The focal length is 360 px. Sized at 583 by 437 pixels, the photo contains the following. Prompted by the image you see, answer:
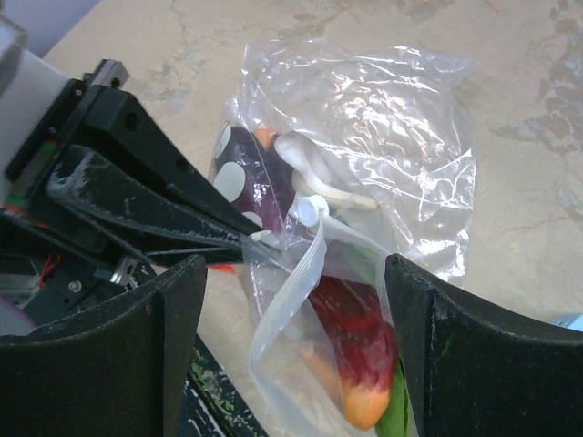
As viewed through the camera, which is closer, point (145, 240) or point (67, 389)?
point (67, 389)

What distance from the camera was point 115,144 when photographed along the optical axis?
0.145 m

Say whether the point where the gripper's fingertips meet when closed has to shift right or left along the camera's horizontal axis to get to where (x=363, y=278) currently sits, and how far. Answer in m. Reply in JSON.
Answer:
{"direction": "right", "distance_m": 0.039}

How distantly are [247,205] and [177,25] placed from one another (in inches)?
14.75

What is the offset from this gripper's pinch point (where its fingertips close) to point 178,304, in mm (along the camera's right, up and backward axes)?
(-37, -10, 35)

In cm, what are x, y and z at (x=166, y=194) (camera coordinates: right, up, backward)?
(-6.2, 1.4, -17.0)

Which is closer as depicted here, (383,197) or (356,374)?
(356,374)

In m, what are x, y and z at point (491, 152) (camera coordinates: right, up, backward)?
(0.189, 0.069, -0.345)

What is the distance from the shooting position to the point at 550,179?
327mm

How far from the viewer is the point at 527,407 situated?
0.061 metres

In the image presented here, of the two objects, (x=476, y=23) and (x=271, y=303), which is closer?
(x=271, y=303)

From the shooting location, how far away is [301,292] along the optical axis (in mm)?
170

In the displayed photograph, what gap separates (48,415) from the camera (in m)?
0.060

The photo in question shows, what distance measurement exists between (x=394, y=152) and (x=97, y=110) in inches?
11.44

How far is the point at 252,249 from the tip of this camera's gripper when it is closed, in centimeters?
4.8

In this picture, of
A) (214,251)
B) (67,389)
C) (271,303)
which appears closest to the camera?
(67,389)

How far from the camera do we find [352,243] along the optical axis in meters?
0.192

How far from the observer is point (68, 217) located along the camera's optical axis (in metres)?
0.145

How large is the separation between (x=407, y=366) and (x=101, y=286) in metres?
0.396

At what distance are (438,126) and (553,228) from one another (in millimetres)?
143

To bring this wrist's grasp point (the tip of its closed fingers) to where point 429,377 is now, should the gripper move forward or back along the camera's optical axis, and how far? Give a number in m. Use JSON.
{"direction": "back", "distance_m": 0.049}

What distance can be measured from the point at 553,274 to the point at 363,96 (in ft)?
0.828

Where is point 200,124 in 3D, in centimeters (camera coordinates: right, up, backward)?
(-11.7, 12.0, -43.3)

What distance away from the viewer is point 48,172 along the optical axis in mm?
130

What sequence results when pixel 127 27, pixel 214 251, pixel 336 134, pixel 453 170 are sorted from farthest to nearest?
1. pixel 127 27
2. pixel 336 134
3. pixel 453 170
4. pixel 214 251

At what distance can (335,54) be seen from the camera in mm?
407

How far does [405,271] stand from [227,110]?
361 mm
